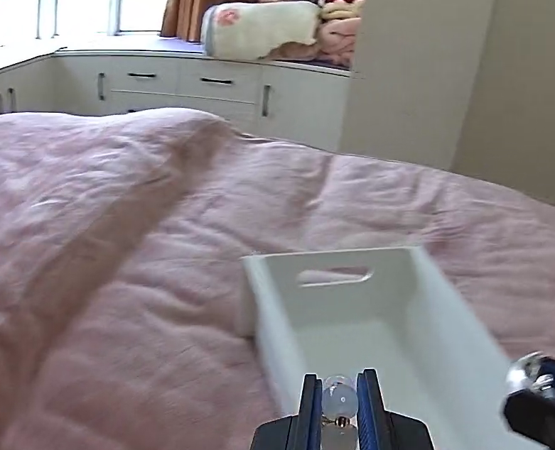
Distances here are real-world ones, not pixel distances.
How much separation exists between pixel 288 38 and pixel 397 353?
4.709 ft

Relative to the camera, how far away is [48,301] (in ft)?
1.341

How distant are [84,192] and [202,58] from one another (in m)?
1.327

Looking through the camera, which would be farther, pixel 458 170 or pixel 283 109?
pixel 283 109

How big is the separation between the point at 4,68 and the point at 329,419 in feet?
6.670

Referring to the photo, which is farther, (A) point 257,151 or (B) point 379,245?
(A) point 257,151

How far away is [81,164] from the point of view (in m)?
0.656

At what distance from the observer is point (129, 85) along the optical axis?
1843 mm

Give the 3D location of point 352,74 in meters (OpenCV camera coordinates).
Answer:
(0.222, -0.477, 1.305)

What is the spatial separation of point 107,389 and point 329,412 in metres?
0.295

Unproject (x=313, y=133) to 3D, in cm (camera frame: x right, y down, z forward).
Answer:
(14.0, -37.1, 172.9)

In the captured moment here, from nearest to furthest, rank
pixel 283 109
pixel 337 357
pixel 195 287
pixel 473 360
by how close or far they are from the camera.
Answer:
pixel 473 360, pixel 337 357, pixel 195 287, pixel 283 109

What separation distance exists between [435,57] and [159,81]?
116.1 cm

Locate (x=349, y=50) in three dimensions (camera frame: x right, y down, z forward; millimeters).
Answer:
(265, -694, 1607)

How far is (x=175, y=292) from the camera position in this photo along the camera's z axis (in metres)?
0.457

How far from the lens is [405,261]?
43.7cm

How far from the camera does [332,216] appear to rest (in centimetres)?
67.5

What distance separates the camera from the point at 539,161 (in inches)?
51.28

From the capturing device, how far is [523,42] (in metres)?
1.140

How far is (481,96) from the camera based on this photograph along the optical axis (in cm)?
124.8

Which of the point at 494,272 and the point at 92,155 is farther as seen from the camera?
the point at 92,155

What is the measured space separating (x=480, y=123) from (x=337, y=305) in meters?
1.108

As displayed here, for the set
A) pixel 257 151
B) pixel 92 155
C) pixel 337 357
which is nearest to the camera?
pixel 337 357
